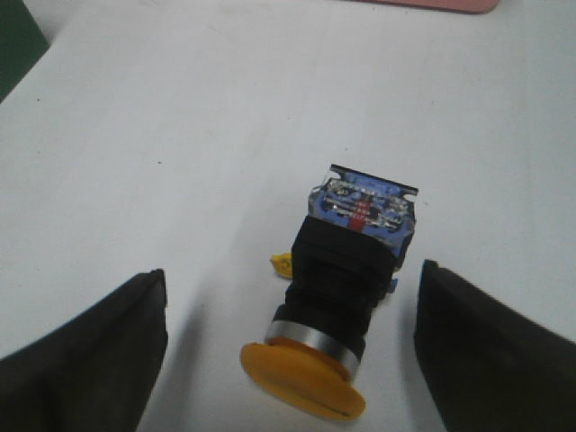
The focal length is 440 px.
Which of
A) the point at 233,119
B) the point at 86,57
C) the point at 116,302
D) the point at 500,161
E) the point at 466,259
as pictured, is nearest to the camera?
the point at 116,302

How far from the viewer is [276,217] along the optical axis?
0.188m

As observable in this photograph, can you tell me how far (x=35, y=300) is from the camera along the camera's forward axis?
17.6 centimetres

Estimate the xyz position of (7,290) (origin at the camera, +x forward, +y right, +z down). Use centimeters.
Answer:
(17.9, -11.3, 3.8)

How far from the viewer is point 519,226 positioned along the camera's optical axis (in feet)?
0.581

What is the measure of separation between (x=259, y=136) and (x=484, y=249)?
11.1cm

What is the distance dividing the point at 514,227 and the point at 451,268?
0.032m

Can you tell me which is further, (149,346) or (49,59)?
(49,59)

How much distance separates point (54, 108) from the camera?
0.769ft

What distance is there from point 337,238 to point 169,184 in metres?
0.094

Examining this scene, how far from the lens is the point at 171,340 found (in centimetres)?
16.3

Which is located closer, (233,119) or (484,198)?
(484,198)

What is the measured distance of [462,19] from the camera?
0.245 metres

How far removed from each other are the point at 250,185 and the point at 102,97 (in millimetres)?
102

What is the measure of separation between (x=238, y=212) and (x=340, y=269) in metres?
0.067

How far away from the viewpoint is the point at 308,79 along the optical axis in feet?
0.760

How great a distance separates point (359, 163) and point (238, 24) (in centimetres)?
12.2

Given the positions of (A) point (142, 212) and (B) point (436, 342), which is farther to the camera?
(A) point (142, 212)

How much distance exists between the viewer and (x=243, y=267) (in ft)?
0.580

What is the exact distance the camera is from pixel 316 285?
136 mm

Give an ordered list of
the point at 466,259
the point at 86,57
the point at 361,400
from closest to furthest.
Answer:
the point at 361,400 < the point at 466,259 < the point at 86,57

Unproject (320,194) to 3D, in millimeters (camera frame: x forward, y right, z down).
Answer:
(152, 11, 0)

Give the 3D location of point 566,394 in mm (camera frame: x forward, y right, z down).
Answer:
(62, 39, 28)
